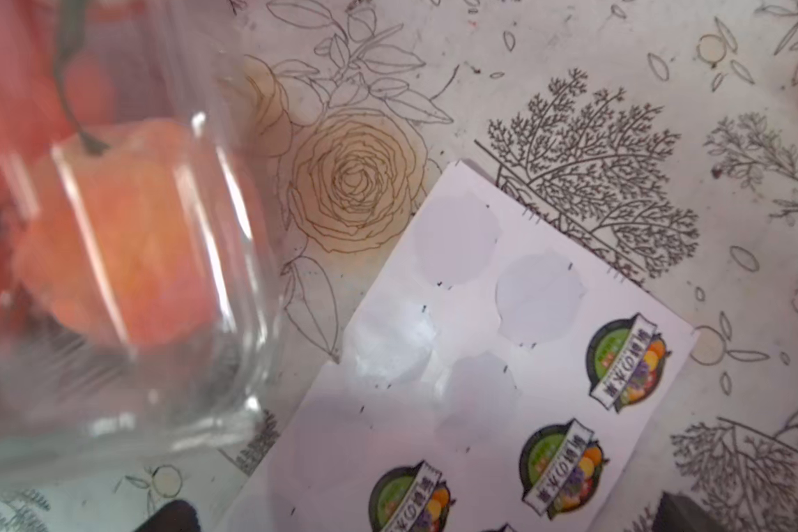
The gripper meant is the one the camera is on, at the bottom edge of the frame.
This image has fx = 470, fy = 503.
Tell me the along-axis distance from the gripper's tips to the sticker sheet at (412, 513). Say it as you would aloud.
Two centimetres.

Can you confirm the jaws are lined up with the sticker sheet at (412, 513) to within 4.6 centimetres?
Yes.

